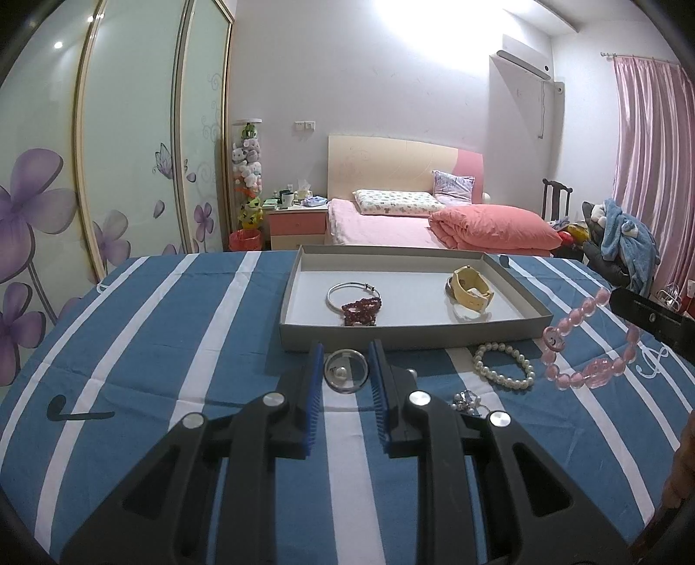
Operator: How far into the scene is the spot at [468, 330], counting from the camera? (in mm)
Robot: 252 mm
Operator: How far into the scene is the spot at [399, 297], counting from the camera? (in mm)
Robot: 353 mm
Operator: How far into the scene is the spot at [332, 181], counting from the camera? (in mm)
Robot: 2104 mm
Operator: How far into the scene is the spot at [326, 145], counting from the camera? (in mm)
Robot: 2026 mm
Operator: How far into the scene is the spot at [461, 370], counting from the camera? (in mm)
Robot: 238 mm
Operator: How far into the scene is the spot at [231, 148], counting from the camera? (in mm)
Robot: 1832 mm
